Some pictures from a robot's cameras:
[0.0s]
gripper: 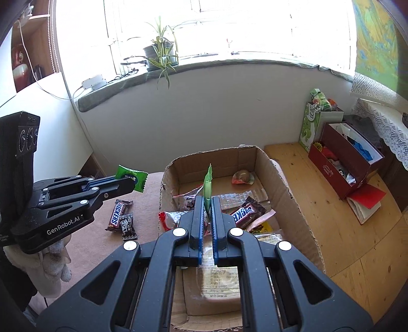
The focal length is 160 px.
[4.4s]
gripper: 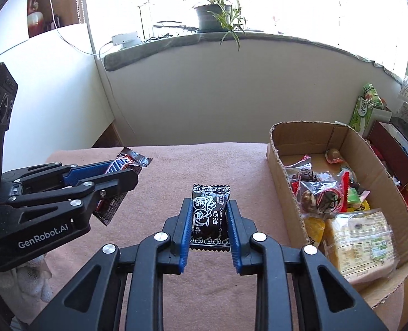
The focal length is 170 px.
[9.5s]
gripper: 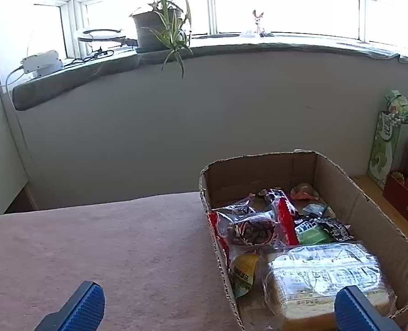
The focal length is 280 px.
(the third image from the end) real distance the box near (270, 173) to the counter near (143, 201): 9.5 in
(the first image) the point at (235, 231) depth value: 3.1 in
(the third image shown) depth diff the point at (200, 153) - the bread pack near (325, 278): 24.3 in
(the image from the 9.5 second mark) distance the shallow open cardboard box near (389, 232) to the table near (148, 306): 10.0 in
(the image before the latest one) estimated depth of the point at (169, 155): 11.9 in
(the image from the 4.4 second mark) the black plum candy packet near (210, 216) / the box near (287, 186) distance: 3.6 in
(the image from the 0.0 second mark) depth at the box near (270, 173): 9.4 in
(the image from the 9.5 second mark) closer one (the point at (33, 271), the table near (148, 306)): the table near (148, 306)
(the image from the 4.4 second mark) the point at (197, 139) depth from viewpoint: 30.8 in
